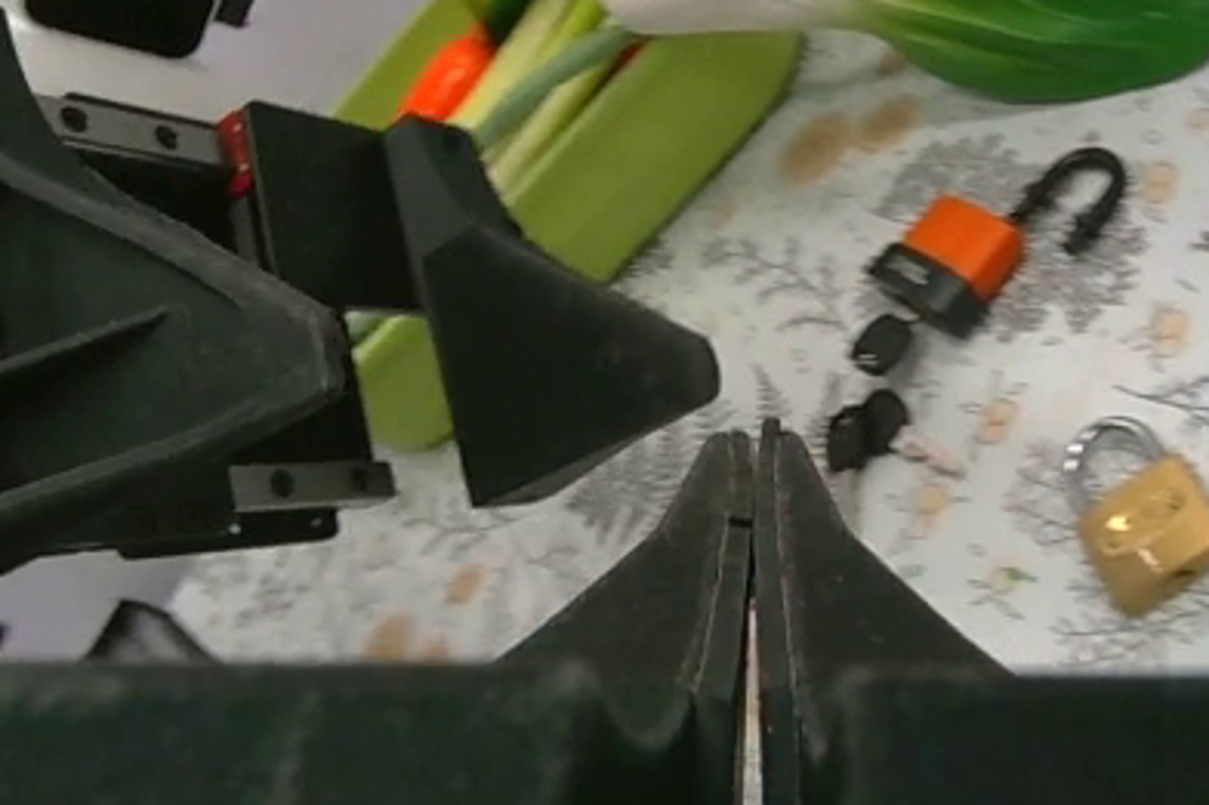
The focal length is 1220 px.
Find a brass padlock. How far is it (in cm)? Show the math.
Position in the image: (1155, 532)
Edges: (1083, 539), (1194, 472)
Apparent span = √((1194 − 1083)² + (539 − 472)²) = 130 px
True span ≈ 3.6 cm
Distance from the camera = focal length × true span ÷ apparent span = 1220 × 3.6 ÷ 130 = 33.8 cm
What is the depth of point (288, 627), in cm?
63.0
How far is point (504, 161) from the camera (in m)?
0.533
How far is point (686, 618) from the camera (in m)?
0.089
